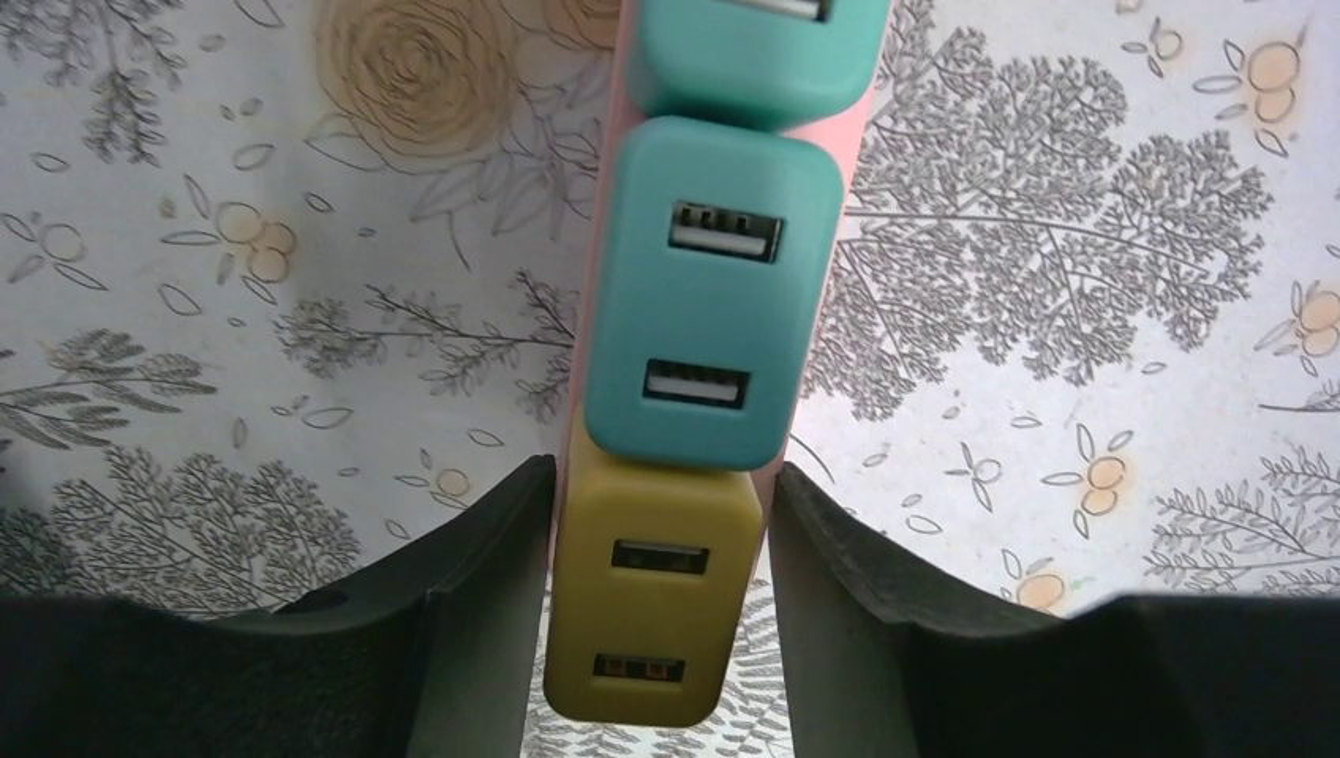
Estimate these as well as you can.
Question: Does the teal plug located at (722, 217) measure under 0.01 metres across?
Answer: no

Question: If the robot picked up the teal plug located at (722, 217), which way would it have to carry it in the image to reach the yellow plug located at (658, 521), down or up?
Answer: down

